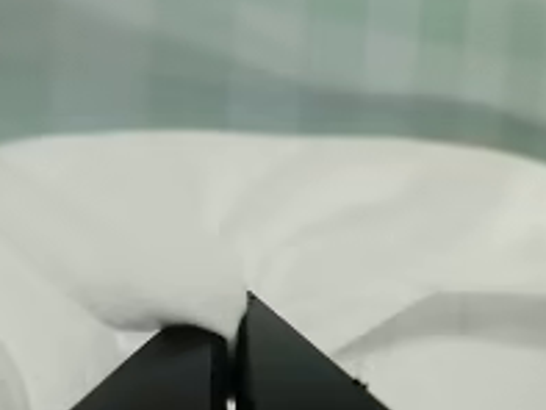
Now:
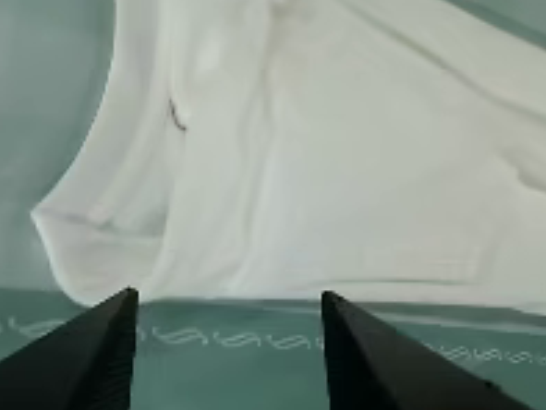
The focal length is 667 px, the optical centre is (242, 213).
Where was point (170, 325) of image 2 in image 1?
out of view
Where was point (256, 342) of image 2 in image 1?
out of view
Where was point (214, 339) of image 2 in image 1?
out of view
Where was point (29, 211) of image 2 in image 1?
out of view
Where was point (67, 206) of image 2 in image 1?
out of view
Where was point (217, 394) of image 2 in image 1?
out of view
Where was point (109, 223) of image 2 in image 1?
out of view
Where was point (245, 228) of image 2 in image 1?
out of view
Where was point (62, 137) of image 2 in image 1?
out of view
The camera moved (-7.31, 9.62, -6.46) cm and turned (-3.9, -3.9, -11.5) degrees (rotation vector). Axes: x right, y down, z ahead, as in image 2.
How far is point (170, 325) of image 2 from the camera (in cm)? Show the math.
Same point in image 1: out of view, so can't triangulate
Depth: about 33.7 cm
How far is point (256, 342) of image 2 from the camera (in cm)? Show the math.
Same point in image 1: out of view, so can't triangulate
Depth: about 36.6 cm
